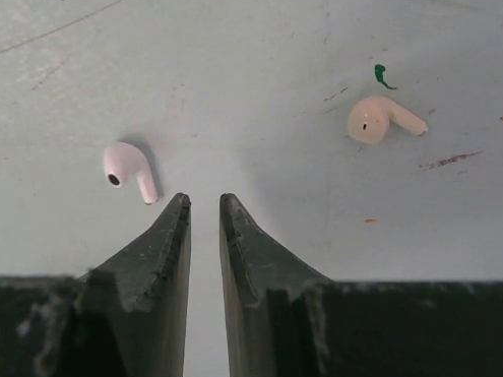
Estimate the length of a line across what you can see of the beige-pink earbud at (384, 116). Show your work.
True size ≈ 2.5 cm
Endpoints: (347, 124), (411, 112)
Size in pixels = √((411 − 347)² + (124 − 112)²) = 65 px
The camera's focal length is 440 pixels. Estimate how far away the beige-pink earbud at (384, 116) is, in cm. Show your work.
Distance = focal length × true size / size in pixels = 440 × 2.5 / 65 = 16.9 cm
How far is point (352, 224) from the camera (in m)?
0.190
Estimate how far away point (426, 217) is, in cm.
18.7
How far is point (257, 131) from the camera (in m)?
0.177
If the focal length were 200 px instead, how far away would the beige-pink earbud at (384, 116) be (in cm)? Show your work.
Distance = focal length × true size / size in pixels = 200 × 2.5 / 65 = 7.7 cm
